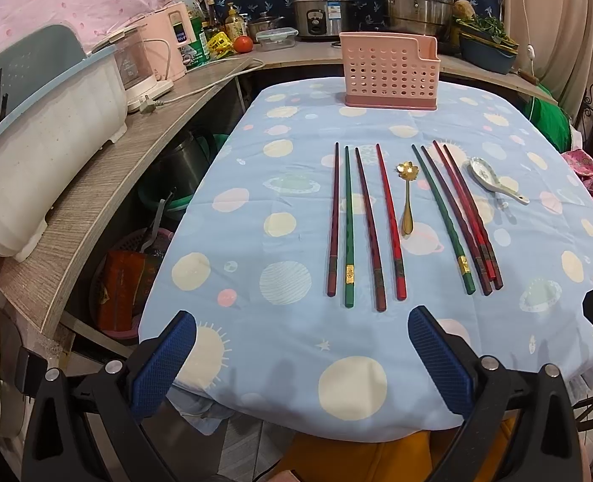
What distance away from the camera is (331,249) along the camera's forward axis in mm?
251

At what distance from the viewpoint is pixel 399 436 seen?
0.503 ft

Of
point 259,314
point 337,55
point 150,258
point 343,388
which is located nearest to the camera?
point 343,388

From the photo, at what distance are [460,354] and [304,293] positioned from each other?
16.6cm

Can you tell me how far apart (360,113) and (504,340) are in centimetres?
41.9

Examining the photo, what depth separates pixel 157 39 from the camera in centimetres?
43.9

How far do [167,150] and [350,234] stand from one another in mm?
531

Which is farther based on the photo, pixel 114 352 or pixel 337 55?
pixel 337 55

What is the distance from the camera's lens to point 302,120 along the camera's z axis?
0.426m

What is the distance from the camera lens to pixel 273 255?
0.258 meters

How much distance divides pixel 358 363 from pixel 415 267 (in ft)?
0.337

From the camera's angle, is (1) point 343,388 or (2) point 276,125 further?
(2) point 276,125

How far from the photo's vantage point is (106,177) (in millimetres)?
294

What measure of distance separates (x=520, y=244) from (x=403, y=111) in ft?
1.048

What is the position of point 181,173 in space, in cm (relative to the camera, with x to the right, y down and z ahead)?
(-29.4, -17.0, 60.0)

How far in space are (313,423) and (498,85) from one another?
3.116ft

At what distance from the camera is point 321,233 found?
26.6 cm

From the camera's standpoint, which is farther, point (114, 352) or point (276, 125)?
point (276, 125)

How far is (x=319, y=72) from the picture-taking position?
63.4 centimetres

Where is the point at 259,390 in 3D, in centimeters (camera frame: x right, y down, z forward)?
(-2.9, 11.9, 18.0)

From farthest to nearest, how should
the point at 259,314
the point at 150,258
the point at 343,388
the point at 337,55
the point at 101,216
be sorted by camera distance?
the point at 337,55 > the point at 150,258 > the point at 101,216 > the point at 259,314 > the point at 343,388

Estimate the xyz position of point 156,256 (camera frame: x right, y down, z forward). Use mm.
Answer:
(-309, 36, 514)

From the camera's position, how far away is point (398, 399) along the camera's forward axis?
159 mm
